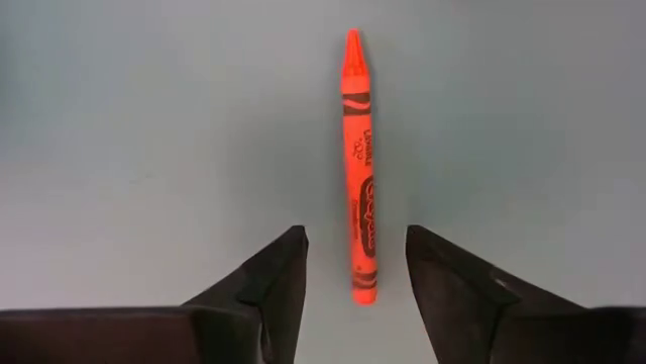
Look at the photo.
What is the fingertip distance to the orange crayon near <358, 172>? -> 24 millimeters.
